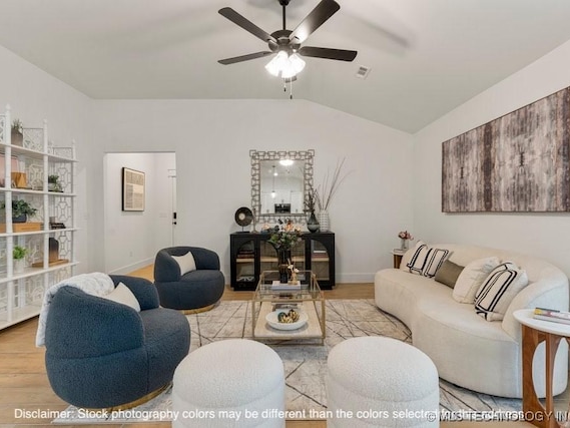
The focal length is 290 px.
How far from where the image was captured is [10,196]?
9.66 feet

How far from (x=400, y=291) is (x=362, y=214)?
2.11 m

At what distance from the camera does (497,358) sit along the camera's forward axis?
6.14 ft

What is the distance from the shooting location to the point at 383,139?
498 cm

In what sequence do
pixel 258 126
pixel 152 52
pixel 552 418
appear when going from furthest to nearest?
pixel 258 126, pixel 152 52, pixel 552 418

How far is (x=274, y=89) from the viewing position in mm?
4552

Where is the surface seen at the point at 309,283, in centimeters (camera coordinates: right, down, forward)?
(26, 75, 319)

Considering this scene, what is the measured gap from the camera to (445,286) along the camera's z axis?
2.95m

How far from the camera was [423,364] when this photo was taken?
138 cm

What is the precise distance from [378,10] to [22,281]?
466 cm

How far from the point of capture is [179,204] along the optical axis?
196 inches

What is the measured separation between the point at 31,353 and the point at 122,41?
3173 millimetres

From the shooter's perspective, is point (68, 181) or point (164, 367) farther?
point (68, 181)

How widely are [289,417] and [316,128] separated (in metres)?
4.20

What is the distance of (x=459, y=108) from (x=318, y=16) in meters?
2.54

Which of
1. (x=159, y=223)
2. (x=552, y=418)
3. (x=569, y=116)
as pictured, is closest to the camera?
(x=552, y=418)

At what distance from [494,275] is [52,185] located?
4.78 m

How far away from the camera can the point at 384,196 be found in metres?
5.00

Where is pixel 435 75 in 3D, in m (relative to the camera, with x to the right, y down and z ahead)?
(1.65, -1.51, 3.20)

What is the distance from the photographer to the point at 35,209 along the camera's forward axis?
3.40m

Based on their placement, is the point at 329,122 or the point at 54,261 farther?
the point at 329,122

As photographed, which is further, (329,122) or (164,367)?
(329,122)

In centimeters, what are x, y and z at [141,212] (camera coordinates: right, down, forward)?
(-302, -2, 624)
